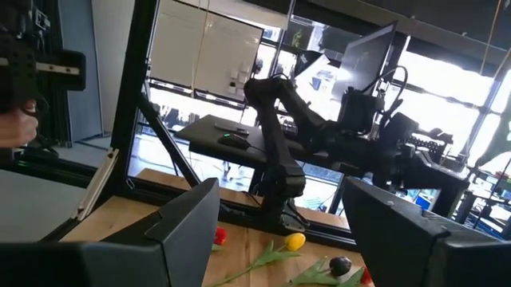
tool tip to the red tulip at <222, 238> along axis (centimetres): 31.3
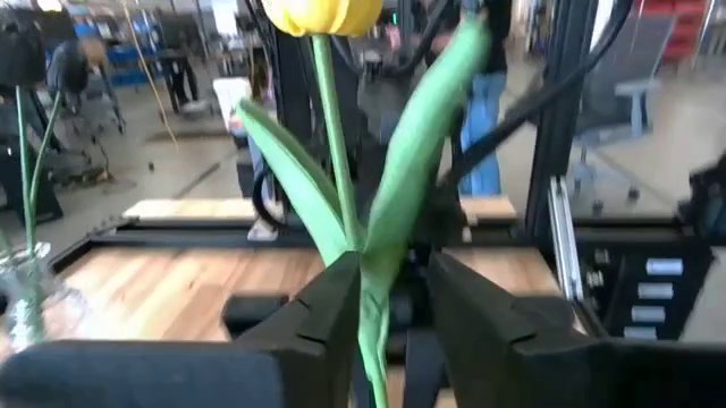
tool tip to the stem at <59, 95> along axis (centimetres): 27.2
